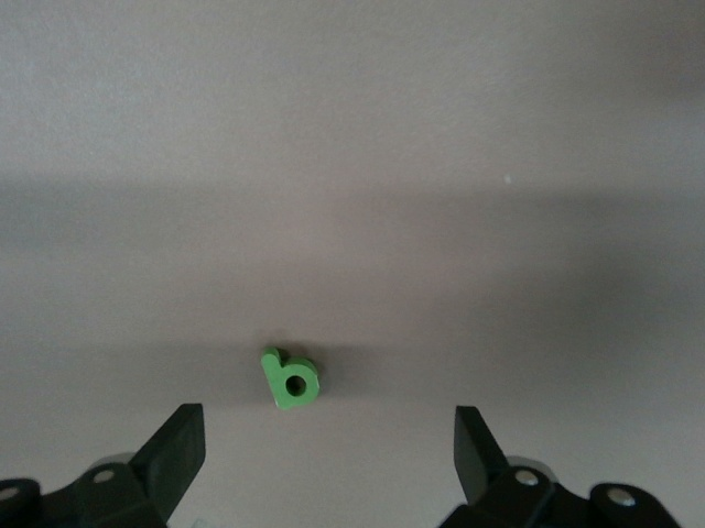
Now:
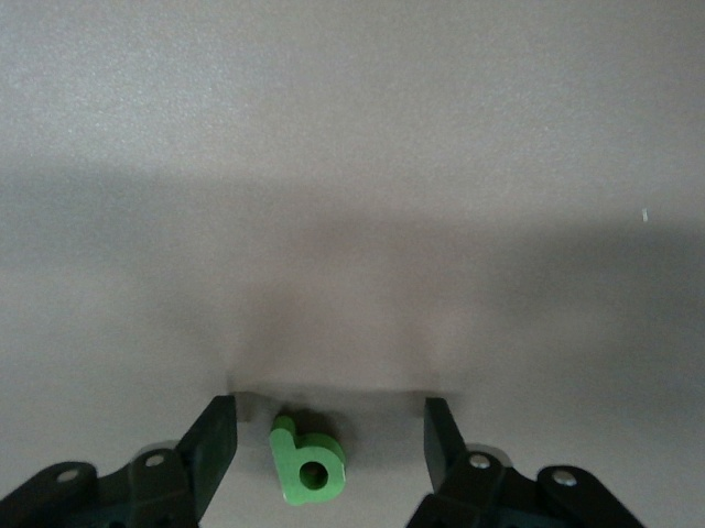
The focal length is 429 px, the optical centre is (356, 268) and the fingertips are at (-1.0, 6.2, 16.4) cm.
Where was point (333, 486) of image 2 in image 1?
[311, 392]
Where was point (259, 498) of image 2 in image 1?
[258, 408]
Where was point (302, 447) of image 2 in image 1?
[285, 365]
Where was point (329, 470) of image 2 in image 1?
[307, 380]
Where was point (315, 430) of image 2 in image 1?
[294, 354]
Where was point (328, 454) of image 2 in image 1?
[305, 369]
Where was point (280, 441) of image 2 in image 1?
[269, 363]
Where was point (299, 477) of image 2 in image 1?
[285, 388]
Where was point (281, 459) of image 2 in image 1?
[271, 376]
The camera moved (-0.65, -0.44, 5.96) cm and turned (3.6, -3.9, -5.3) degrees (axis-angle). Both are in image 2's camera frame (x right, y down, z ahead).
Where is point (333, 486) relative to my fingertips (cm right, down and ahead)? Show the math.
In image 1: (311, 392)
Lens distortion: small
Without the rotation = (311, 392) rotated by (-3.6, 3.9, 5.3) degrees = (327, 417)
Parallax in y = 417 - 486 = -69 px
Pixels from centre = 417 - 268 = 149 px
Depth = (focal length * move down - pixels from centre * move ahead) / parallax = (429 * (-0.44) - 149 * 5.96) / (-69) = (-188.76 - 888.04) / (-69) = -1076.8 / (-69) = 15.6 cm
Right of the camera = (x - centre x) * depth / focal length = (333 - 356) * 15.6 / 429 = -0.8 cm
Down from the camera = (y - centre y) * depth / focal length = (486 - 268) * 15.6 / 429 = 7.9 cm
Offset = (right, down, depth) - fingertips = (-0.8, 7.9, 15.6) - (-1.0, 6.2, 16.4) = (0.2, 1.7, -0.8) cm
If I closed now, would that point be between the fingertips? maybe
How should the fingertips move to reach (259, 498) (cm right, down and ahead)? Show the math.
In image 1: (258, 408)
Lens distortion: small
Without the rotation = (258, 408) rotated by (-3.6, 3.9, 5.3) degrees = (273, 428)
Parallax in y = 428 - 498 = -70 px
Pixels from centre = 428 - 268 = 160 px
Depth = (focal length * move down - pixels from centre * move ahead) / parallax = (429 * (-0.44) - 160 * 5.96) / (-70) = (-188.76 - 953.6) / (-70) = -1142.36 / (-70) = 16.3 cm
Right of the camera: about -3.7 cm
Down from the camera: about 8.9 cm
Offset = (right, down, depth) - fingertips = (-3.7, 8.9, 16.3) - (-1.0, 6.2, 16.4) = (-2.7, 2.7, -0.1) cm
If I closed now, would that point be between the fingertips? no
